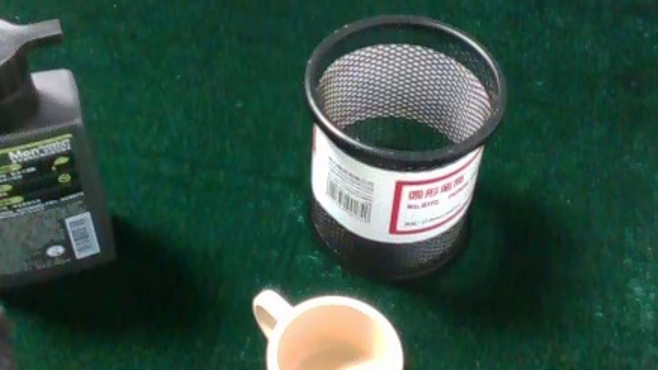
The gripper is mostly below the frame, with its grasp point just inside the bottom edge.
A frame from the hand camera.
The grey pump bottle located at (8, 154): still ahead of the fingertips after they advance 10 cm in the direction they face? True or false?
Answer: True
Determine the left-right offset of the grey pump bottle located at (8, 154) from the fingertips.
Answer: 13.5 cm to the left
